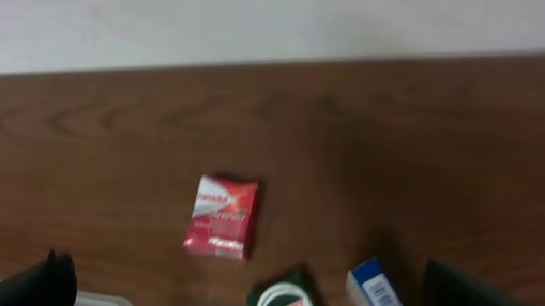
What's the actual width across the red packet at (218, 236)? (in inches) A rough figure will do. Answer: 3 in, roughly.
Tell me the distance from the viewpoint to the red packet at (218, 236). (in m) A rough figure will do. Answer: About 0.38 m from the camera.
